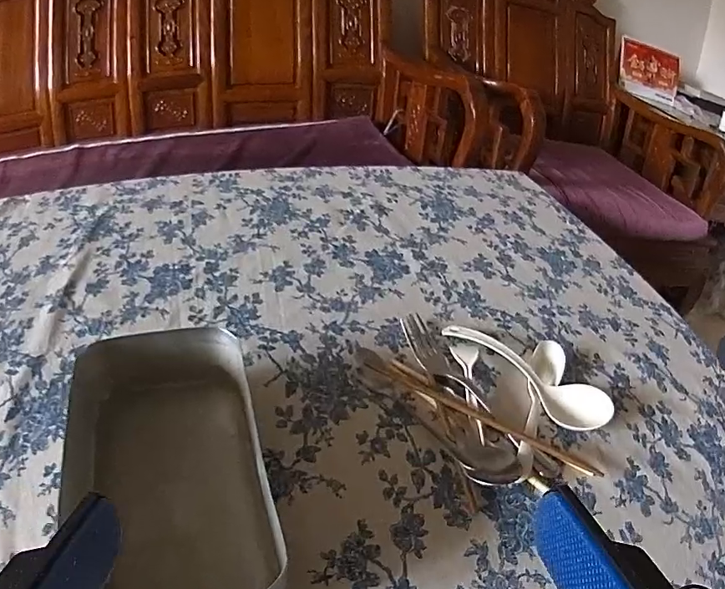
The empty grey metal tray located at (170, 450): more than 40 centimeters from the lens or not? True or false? False
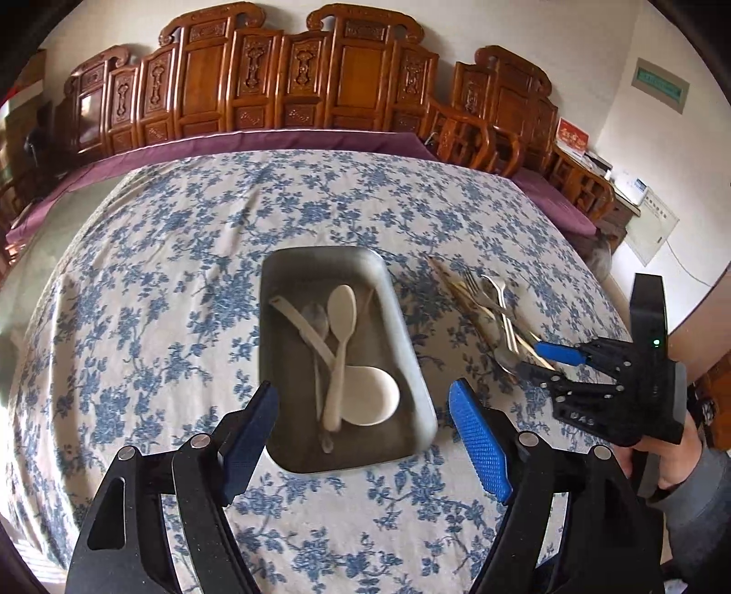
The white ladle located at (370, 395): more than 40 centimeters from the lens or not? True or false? False
